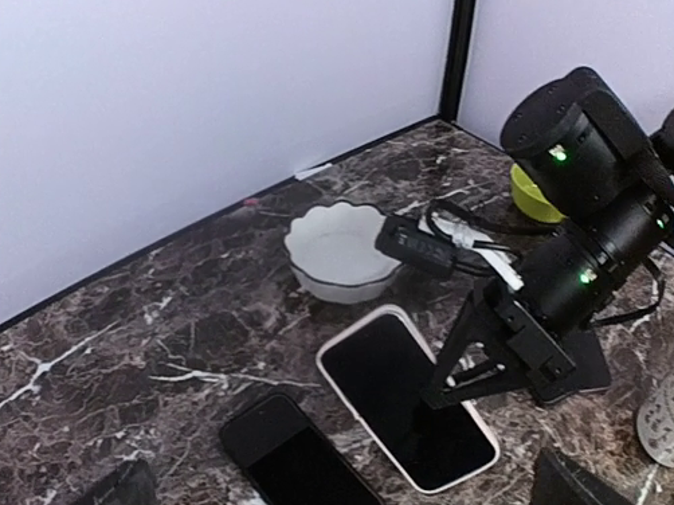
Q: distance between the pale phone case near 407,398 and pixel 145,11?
46.3 centimeters

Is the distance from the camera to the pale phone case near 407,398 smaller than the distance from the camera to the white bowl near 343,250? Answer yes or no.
Yes

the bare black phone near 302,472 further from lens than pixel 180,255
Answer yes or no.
No

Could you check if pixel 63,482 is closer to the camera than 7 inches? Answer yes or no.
No

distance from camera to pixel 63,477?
33.8 centimeters

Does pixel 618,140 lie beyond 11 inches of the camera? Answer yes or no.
No

